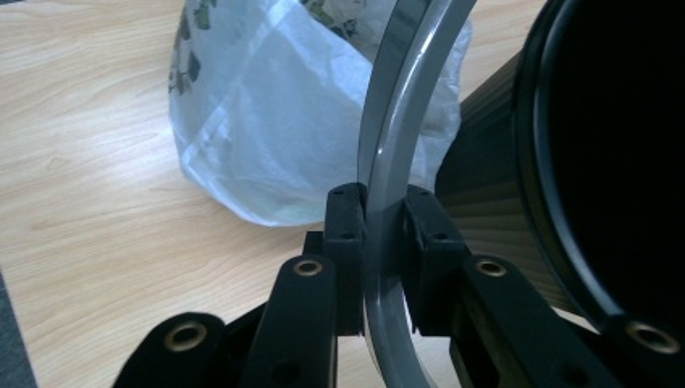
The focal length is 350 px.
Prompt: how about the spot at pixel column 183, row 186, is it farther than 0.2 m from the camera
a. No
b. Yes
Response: b. Yes

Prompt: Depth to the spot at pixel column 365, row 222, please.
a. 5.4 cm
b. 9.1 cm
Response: b. 9.1 cm

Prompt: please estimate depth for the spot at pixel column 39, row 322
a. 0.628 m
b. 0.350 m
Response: b. 0.350 m

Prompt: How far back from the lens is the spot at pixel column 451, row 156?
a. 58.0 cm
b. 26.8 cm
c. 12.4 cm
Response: b. 26.8 cm

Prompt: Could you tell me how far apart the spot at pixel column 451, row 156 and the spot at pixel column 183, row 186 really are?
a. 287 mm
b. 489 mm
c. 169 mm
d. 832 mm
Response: a. 287 mm

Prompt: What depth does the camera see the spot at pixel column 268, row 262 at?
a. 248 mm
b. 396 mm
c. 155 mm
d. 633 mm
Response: b. 396 mm

